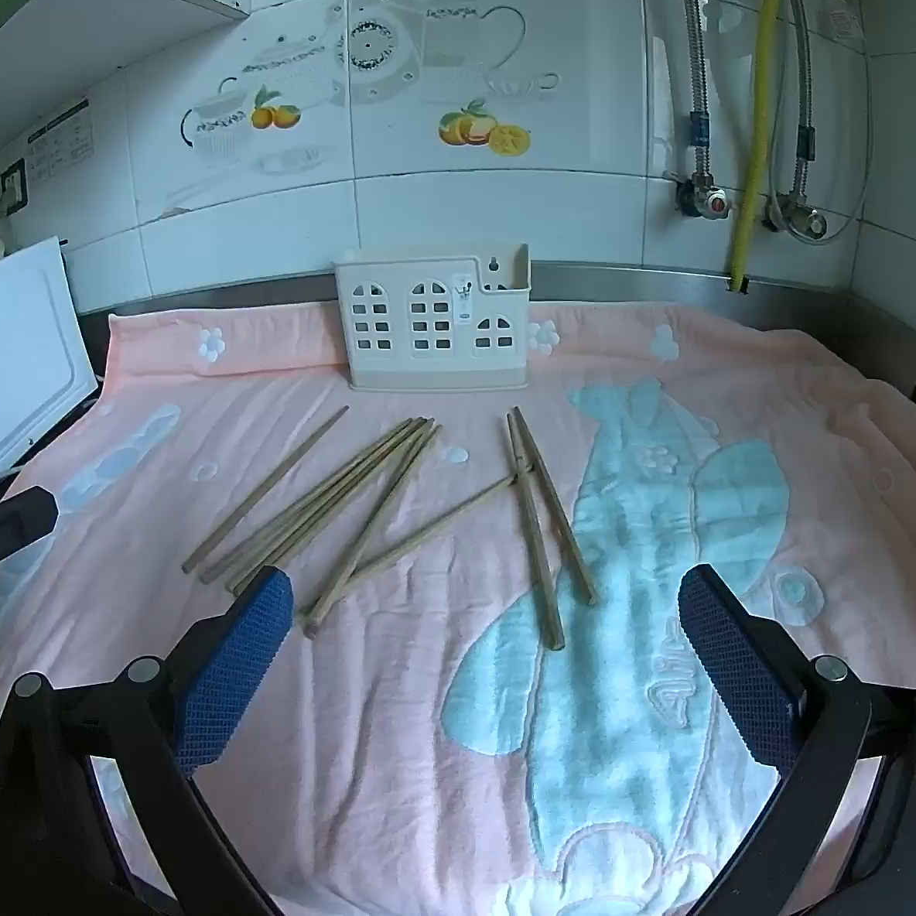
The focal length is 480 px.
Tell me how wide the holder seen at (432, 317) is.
Approximately 185 mm.
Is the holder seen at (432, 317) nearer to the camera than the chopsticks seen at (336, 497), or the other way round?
The chopsticks.
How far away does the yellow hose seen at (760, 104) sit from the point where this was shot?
Approximately 353 mm.
